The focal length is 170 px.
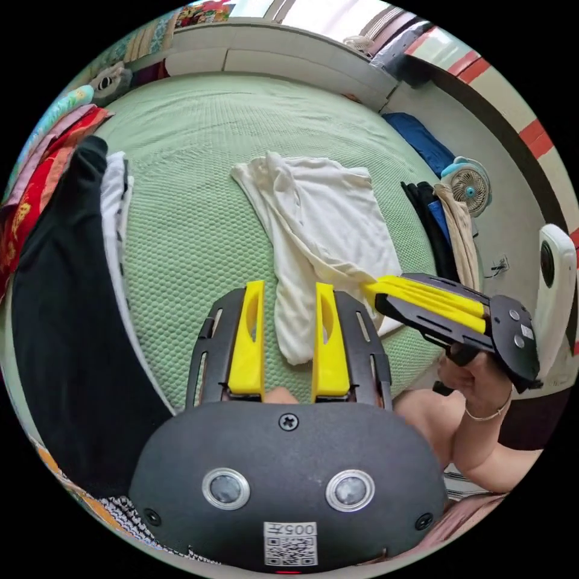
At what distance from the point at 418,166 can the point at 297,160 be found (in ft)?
2.601

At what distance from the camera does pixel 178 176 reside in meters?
0.179

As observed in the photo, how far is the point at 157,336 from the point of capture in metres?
0.141

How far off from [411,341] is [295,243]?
0.265m

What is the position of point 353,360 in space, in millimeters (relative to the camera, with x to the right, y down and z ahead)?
(28, 32, 72)

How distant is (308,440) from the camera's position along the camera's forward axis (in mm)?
42

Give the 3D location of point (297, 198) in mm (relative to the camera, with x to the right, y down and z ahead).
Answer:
(8, -139, 227)

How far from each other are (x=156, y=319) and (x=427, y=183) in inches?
24.77

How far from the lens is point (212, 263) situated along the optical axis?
17.5 centimetres

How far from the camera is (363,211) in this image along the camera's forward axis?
282 mm

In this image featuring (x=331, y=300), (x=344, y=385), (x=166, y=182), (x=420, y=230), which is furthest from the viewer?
(x=420, y=230)

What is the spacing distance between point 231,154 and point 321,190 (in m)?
0.168

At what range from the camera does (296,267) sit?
7.98 inches

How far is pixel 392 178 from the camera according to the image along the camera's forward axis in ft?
1.228

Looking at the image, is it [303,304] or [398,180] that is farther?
[398,180]

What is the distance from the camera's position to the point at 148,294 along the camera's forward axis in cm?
14.4

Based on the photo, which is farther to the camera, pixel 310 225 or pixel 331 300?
pixel 310 225

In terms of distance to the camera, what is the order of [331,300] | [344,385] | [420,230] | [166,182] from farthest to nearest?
[420,230] → [166,182] → [331,300] → [344,385]

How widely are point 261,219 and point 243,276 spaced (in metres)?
0.081

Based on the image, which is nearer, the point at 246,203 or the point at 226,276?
the point at 226,276

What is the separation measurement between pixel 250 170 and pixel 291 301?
0.667ft

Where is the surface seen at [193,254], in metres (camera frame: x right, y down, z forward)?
(-0.111, -0.042, 0.168)

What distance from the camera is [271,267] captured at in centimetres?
20.1
